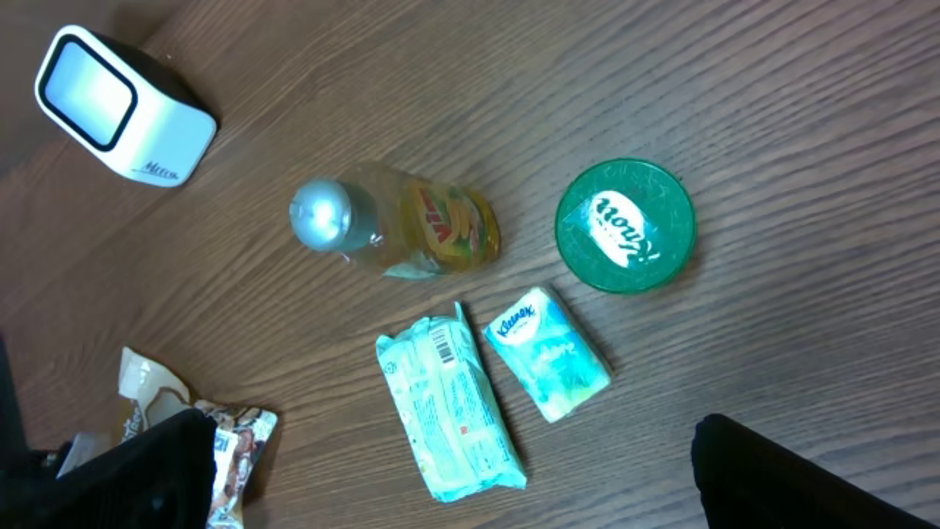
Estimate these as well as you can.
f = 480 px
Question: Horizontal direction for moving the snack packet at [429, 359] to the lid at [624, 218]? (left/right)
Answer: Right

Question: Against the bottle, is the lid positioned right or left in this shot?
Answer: Right

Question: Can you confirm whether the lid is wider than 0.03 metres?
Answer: Yep

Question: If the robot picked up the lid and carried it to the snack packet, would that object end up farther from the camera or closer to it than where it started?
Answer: Farther

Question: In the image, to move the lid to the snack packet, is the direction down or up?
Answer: Down

